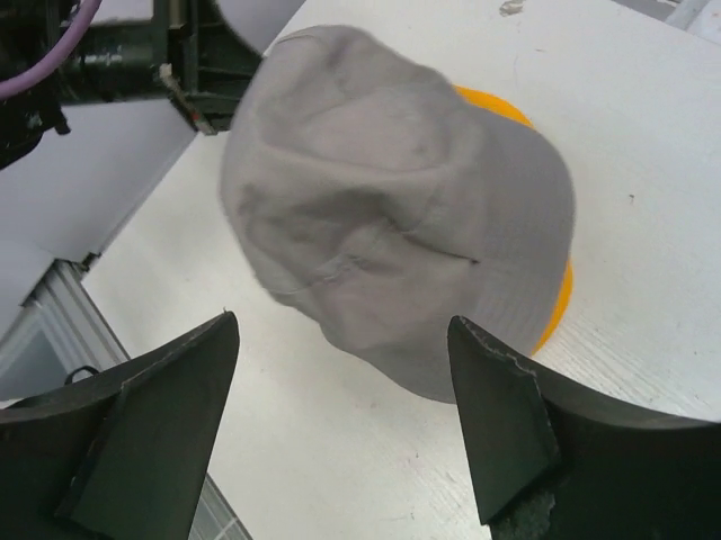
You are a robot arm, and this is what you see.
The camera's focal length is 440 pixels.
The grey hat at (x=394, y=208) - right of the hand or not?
yes
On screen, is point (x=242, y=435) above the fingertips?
no
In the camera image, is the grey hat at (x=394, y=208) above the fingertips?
yes
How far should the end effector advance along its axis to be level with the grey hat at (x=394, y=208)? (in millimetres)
74 millimetres
